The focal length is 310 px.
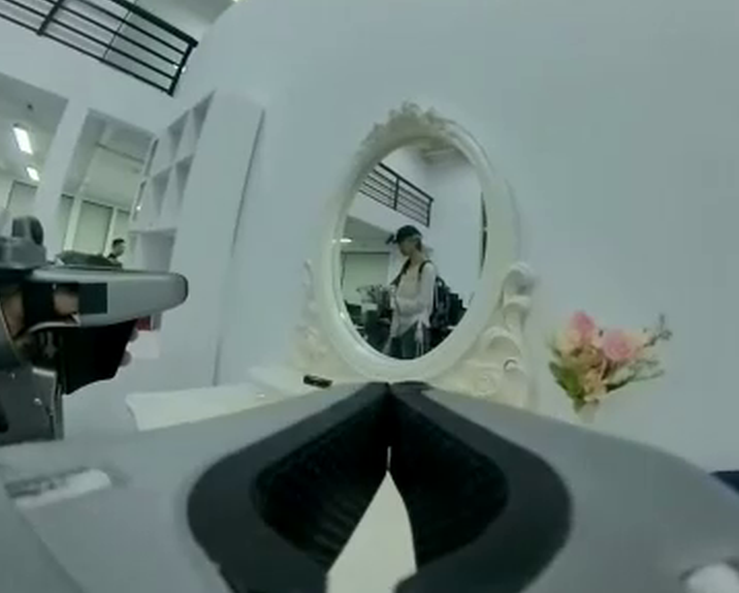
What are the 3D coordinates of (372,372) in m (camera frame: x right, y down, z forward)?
(0.007, 0.185, 0.764)

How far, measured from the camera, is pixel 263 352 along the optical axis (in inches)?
43.04

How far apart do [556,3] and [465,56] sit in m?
0.302

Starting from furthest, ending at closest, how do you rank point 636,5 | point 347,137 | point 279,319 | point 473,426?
point 279,319, point 347,137, point 636,5, point 473,426

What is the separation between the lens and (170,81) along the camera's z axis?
296.0cm

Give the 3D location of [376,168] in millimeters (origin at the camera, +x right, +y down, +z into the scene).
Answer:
(19, -373, 859)

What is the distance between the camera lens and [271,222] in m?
1.134

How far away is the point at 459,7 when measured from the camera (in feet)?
2.240

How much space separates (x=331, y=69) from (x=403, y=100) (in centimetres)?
47.5

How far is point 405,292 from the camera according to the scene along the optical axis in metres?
0.783

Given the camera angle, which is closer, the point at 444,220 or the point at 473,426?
the point at 473,426

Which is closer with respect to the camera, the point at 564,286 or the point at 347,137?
the point at 564,286

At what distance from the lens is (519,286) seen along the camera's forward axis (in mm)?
573

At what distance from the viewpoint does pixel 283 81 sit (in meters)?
1.238

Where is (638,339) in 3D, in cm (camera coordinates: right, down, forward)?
(35.9, 7.7, 34.6)

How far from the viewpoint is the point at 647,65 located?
1.314ft

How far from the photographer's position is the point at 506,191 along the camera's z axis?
23.26 inches

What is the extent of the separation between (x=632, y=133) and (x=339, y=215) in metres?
0.773

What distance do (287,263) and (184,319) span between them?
1.753ft

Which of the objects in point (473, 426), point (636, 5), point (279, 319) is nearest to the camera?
point (473, 426)

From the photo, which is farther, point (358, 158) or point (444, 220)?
point (358, 158)

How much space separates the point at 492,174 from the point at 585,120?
238mm

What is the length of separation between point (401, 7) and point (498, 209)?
36.38 inches
